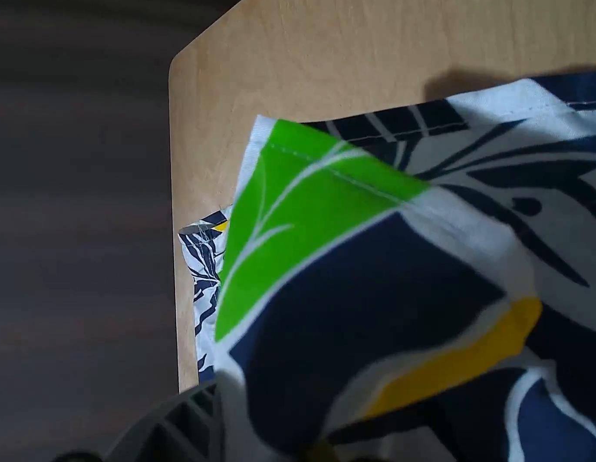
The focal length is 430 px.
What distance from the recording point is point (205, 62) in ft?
1.167

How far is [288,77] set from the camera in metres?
0.270

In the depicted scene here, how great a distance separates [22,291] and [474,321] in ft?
2.794

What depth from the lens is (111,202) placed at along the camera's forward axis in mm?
835

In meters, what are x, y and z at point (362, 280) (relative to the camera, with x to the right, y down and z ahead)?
(0.015, 0.011, 0.100)

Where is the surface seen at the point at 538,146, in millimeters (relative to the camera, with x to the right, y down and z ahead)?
(81, -29, 147)

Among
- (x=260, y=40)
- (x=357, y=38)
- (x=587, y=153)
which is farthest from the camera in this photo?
(x=260, y=40)

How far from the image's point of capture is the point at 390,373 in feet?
0.303

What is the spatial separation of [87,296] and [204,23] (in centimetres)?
67.6

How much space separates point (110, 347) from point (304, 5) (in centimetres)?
79.9

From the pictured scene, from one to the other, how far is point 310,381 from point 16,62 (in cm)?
90.8

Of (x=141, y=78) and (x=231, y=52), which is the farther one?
(x=141, y=78)

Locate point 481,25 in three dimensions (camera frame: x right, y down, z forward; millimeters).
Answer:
(74, -82, 172)

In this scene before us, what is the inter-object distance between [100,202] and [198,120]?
55.0 cm

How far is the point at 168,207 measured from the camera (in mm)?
913

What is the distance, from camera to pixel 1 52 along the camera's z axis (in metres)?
0.708

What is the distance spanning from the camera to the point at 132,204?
0.863 metres

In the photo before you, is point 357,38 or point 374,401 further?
point 357,38

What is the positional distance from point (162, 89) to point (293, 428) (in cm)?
94.3

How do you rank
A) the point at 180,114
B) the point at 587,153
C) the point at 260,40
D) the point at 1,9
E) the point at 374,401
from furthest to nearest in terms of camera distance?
the point at 1,9 > the point at 180,114 > the point at 260,40 > the point at 587,153 > the point at 374,401

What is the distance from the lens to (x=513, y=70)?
6.35 inches

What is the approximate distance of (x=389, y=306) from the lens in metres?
0.097

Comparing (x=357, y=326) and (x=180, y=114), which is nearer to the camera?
(x=357, y=326)
